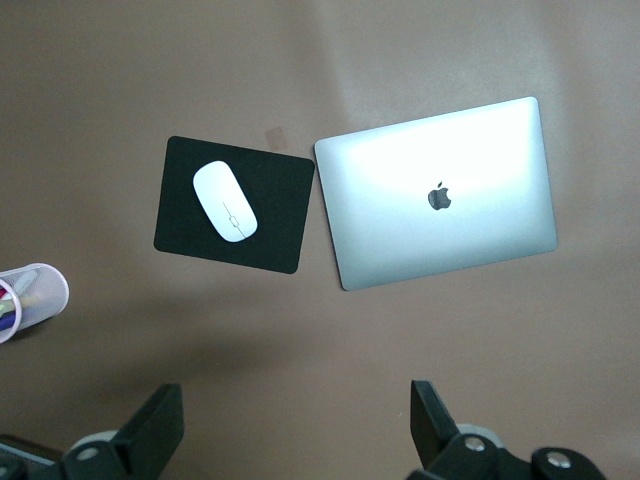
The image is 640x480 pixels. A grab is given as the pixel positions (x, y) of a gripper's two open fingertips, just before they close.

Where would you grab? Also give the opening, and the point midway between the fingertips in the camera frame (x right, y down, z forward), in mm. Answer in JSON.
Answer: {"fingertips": [[203, 214], [251, 189]], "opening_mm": 76, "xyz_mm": [-132, -58, 534]}

